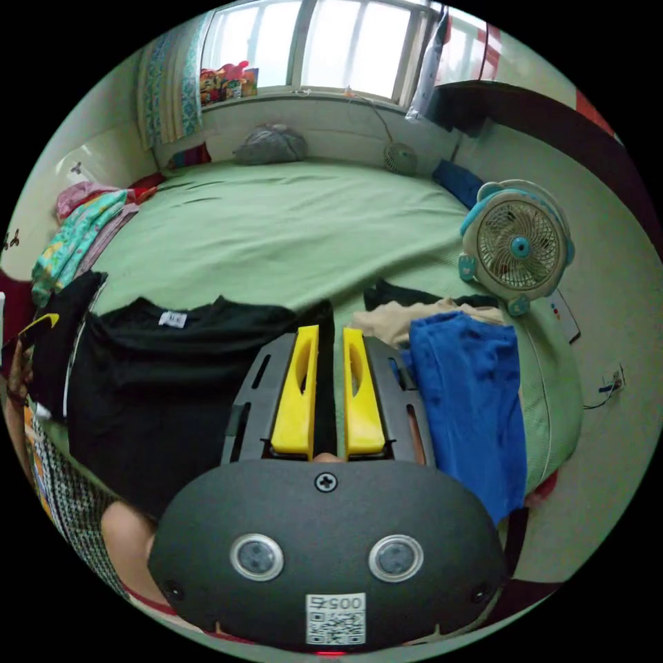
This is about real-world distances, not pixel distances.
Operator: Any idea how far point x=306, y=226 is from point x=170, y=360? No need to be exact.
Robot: 449 mm
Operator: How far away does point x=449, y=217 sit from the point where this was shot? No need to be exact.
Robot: 659 mm
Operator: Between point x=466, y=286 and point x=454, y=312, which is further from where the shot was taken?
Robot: point x=466, y=286
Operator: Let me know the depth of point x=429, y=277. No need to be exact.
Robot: 415 mm
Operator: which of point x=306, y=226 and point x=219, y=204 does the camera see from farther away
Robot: point x=219, y=204
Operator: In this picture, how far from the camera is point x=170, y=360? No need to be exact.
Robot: 250 mm
